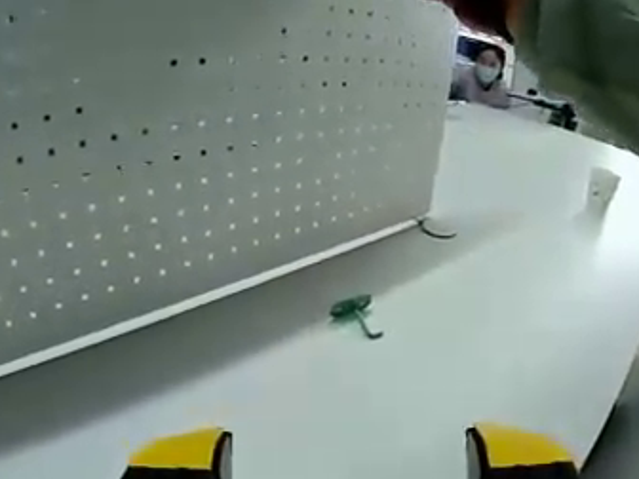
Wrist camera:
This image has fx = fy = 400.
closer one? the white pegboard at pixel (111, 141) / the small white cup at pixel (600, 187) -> The white pegboard.
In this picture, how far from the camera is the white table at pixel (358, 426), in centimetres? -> 27.1 centimetres.
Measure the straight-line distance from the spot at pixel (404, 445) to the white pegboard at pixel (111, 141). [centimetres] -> 31.1 centimetres.
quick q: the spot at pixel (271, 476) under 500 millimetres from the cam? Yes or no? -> Yes.
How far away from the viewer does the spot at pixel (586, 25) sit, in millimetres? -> 152 millimetres.
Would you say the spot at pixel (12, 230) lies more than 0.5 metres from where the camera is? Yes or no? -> No.
